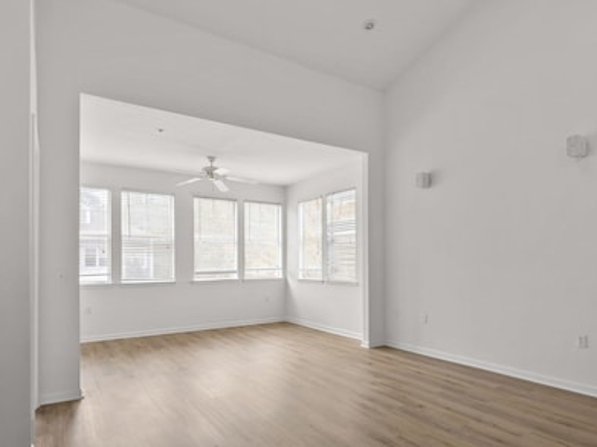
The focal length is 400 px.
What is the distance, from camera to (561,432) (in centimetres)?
246

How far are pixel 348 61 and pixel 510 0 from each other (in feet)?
5.98

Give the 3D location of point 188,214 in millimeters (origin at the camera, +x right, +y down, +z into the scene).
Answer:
(-1856, -116, 7164)

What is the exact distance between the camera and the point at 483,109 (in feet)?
14.2

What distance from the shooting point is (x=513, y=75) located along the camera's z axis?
13.4ft

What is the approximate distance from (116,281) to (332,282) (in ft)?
11.1

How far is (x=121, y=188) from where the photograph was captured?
6648mm

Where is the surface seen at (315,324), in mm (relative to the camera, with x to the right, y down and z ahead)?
(330, 1833, 7025)

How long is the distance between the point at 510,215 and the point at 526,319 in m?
1.07

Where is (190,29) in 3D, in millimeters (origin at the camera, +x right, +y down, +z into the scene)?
(-1033, -1877, 4258)

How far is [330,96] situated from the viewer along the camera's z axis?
5.14 meters

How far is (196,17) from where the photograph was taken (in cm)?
419

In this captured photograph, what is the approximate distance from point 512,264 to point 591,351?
3.47 ft

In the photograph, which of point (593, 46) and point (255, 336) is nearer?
point (593, 46)

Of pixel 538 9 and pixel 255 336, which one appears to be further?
pixel 255 336

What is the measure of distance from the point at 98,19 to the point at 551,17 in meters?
4.16

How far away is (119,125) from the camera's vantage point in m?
4.71

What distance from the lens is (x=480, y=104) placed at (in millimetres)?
4374

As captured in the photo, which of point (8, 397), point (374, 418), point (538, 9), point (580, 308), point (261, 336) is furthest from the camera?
point (261, 336)

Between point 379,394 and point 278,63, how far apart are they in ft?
12.2

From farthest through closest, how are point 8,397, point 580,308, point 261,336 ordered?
point 261,336, point 580,308, point 8,397

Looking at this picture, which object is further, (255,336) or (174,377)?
(255,336)

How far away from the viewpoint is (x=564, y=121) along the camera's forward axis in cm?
361
